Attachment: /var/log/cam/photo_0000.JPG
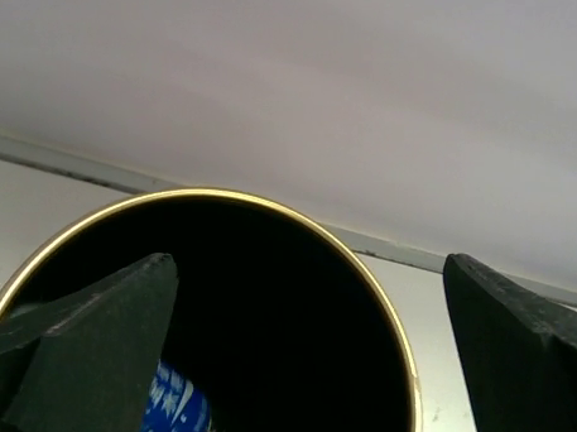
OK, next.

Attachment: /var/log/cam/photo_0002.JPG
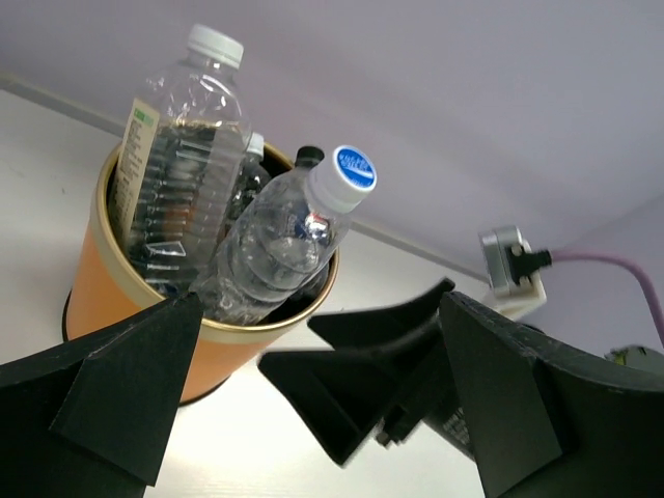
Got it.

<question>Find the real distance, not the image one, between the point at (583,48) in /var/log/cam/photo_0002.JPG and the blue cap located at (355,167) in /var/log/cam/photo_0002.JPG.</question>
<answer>57.1 centimetres</answer>
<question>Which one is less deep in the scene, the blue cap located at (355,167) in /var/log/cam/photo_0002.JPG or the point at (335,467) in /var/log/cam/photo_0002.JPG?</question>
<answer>The blue cap located at (355,167) in /var/log/cam/photo_0002.JPG is nearer the lens.</answer>
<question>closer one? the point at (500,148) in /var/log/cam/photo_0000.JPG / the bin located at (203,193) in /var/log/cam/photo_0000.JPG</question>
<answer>Pretty sure it's the bin located at (203,193) in /var/log/cam/photo_0000.JPG.</answer>
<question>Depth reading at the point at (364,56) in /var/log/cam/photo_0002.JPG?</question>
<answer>58.8 centimetres, roughly.</answer>
